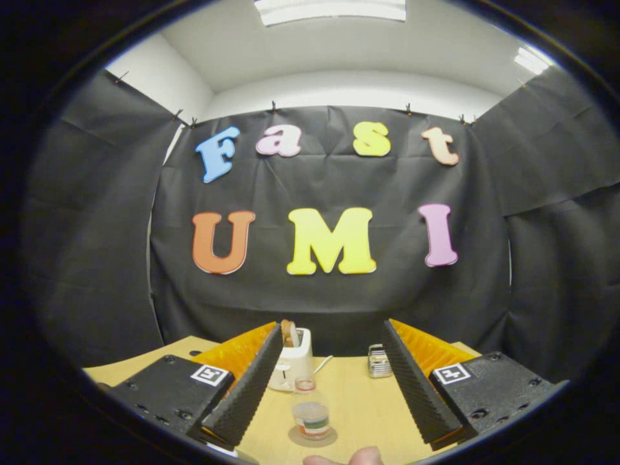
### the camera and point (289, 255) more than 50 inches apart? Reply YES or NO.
NO.

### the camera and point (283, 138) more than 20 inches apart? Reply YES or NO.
YES.

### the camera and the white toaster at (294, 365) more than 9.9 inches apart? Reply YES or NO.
YES.

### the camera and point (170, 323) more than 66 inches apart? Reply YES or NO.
NO.

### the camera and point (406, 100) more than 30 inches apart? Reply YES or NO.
YES.

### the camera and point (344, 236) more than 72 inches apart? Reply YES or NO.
NO.

